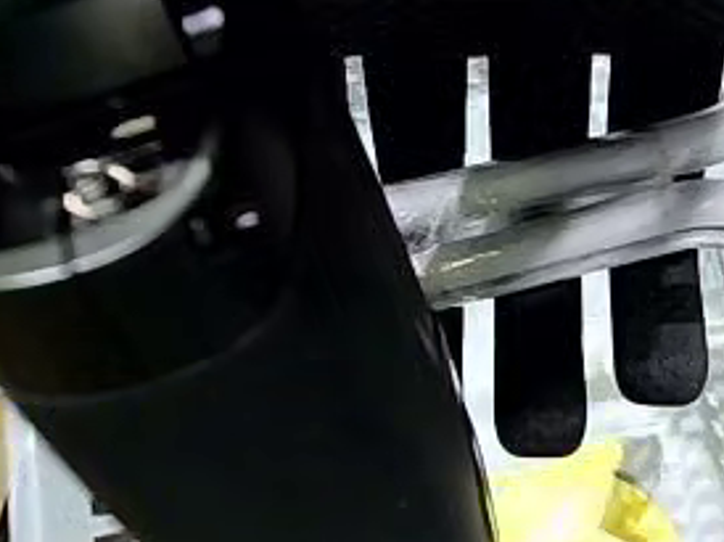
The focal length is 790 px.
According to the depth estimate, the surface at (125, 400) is 6.4 centimeters from the camera.
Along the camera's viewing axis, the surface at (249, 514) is 7.5 centimeters out.
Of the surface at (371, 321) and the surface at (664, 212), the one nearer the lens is the surface at (371, 321).
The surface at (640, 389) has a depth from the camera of 12.3 centimeters.
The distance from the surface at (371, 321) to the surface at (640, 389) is 7.2 centimeters.
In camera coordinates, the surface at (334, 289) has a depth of 6.4 centimeters.
